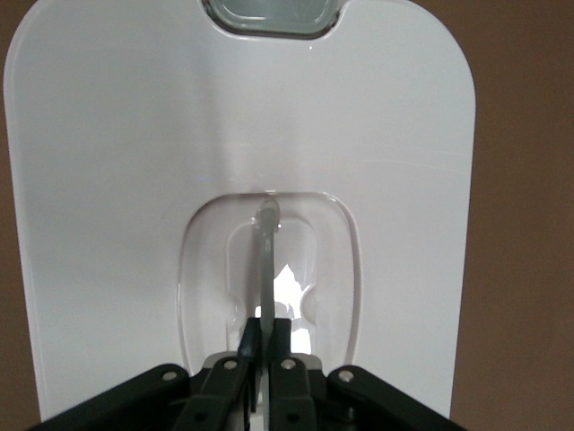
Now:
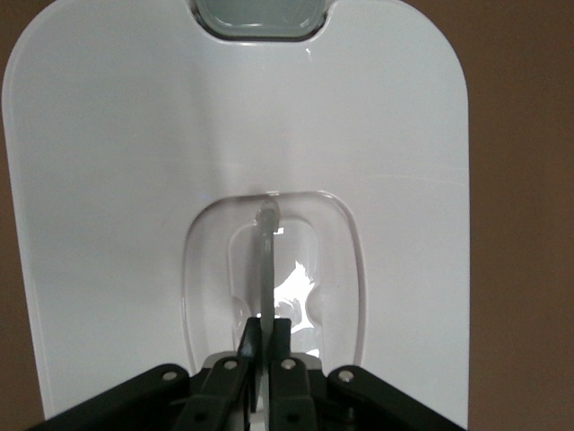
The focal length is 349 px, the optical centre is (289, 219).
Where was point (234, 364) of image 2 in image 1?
on the gripper
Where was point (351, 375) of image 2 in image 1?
on the gripper
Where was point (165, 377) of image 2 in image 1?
on the gripper
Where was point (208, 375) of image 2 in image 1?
on the gripper
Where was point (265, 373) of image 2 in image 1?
on the gripper
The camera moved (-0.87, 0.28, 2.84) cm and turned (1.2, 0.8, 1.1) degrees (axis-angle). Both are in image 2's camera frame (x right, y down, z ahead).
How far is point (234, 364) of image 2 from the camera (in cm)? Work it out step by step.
In image 1: it moves with the camera, so can't triangulate
Depth by eye ≈ 11.9 cm
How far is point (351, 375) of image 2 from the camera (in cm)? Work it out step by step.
In image 1: it moves with the camera, so can't triangulate
Depth by eye ≈ 10.9 cm
